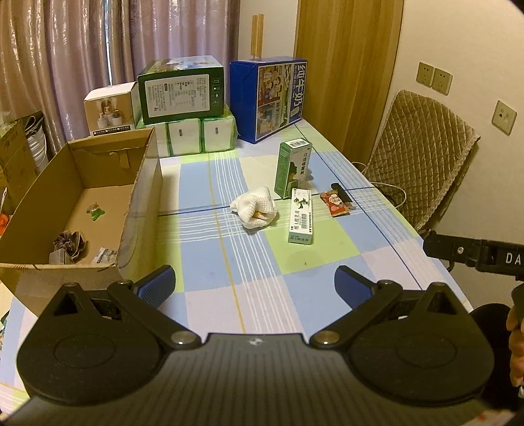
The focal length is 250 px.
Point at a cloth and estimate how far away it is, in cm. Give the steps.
Pixel: (254, 209)
Edge pixels: (246, 192), (263, 227)
Span in pixels = √((263 - 246)² + (227 - 192)²) = 39 px
Physical span ≈ 6.8 cm
Distance from the camera = focal length × physical span / span in pixels = 250 × 6.8 / 39 = 43.6 cm
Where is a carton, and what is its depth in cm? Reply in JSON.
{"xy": [143, 183], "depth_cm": 33.7}
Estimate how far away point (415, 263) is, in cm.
37.7
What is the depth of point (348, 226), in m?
0.448
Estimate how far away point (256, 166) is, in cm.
58.7
